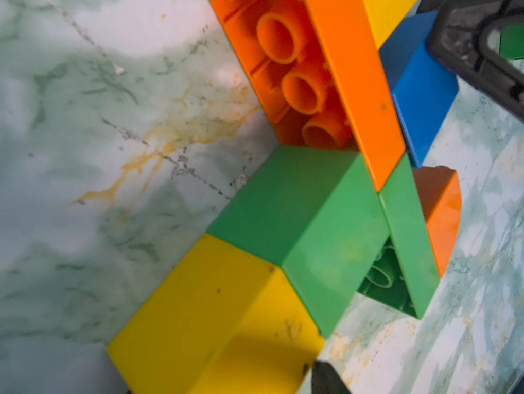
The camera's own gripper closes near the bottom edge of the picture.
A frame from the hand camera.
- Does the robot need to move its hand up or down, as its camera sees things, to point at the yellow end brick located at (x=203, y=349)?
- up
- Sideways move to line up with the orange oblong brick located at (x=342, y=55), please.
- right 3 cm
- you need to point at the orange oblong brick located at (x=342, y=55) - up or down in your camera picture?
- up
